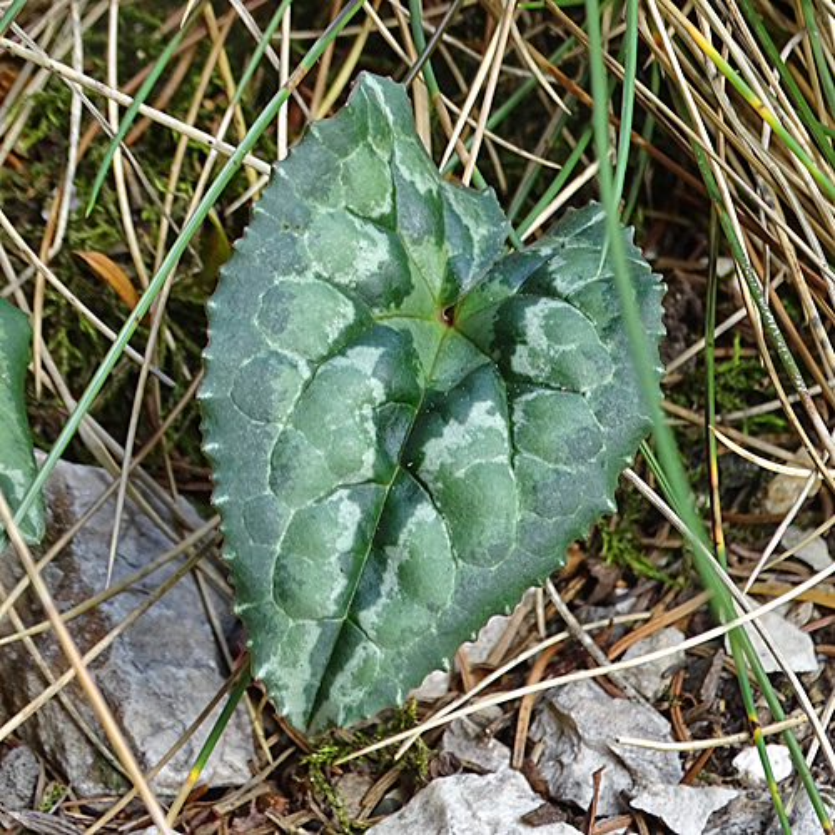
Width across the cyclamen leaf at column 406, row 409, please. In cm, please. Digits only. Answer: 5
Which of the brown dry leaf at column 112, row 276 and the cyclamen leaf at column 406, row 409 is the physically bigger object? Answer: cyclamen leaf
How long do you think the small twig at column 592, row 645 is? In cm, please. Digits only. Answer: 2
Could a parallel gripper set to 4 cm close around the gray rock at column 595, row 747? Return a boolean. Answer: True
Which one is deeper in the image, the cyclamen leaf at column 406, row 409 or the brown dry leaf at column 112, row 276? Answer: brown dry leaf
